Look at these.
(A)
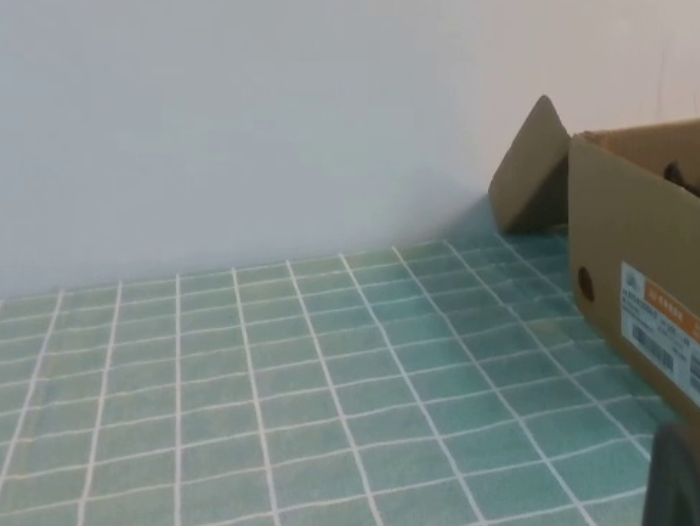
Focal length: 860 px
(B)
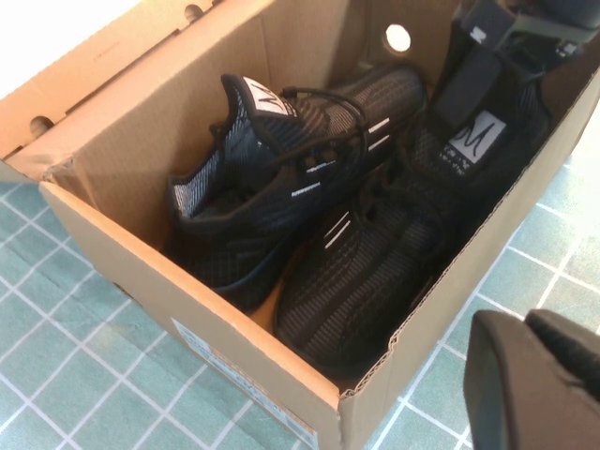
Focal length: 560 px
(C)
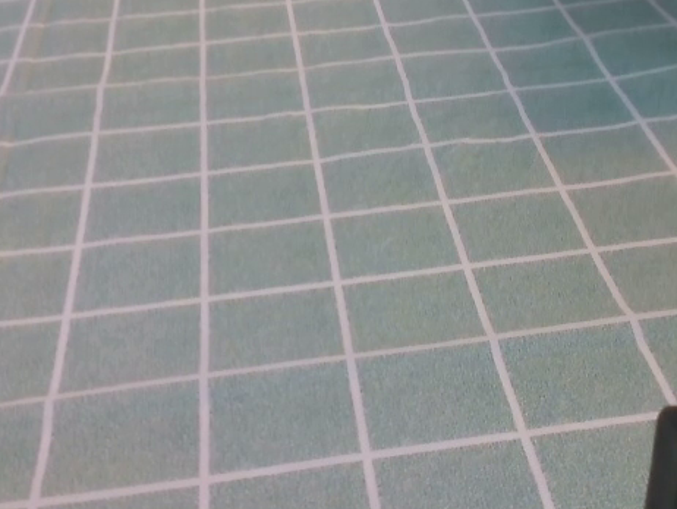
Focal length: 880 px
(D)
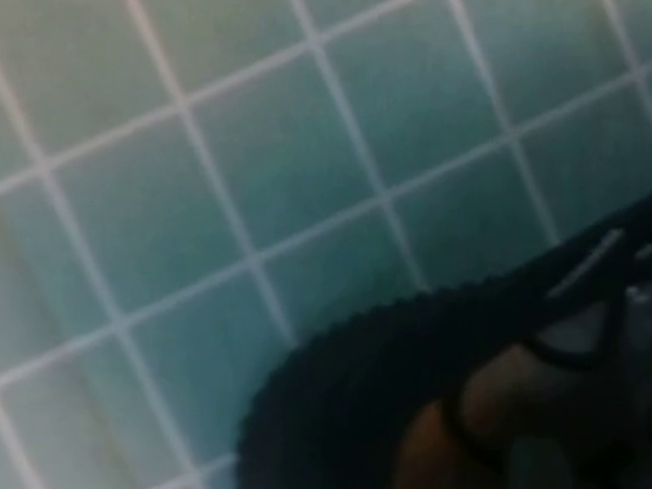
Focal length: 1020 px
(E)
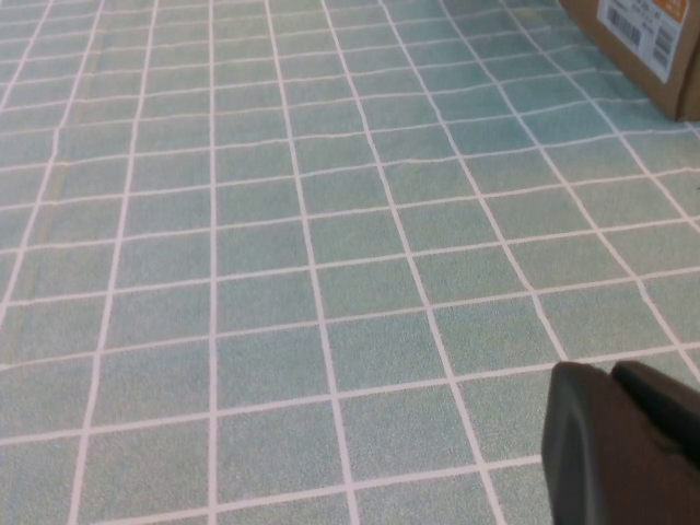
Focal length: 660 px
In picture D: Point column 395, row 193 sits 29.1 cm from the camera.
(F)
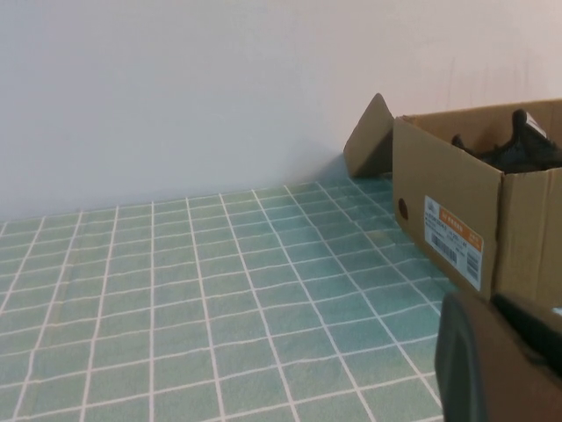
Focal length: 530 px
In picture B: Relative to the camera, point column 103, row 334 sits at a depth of 39.9 cm.
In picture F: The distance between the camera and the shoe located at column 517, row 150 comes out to 56.7 cm.
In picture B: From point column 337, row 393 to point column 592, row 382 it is 15.8 cm.
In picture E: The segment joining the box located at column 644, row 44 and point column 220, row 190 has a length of 27.3 cm.
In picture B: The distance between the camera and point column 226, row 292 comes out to 37.6 cm.
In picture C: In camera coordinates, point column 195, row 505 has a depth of 25.1 cm.
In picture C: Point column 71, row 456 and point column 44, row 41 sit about 28.1 cm from each other.
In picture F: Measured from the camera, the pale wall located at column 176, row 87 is 69.4 cm away.
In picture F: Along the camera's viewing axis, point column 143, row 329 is 46.2 cm out.
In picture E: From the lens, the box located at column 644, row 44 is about 40.9 cm away.
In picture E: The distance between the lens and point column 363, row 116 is 42.2 cm.
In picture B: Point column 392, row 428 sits 34.3 cm from the camera.
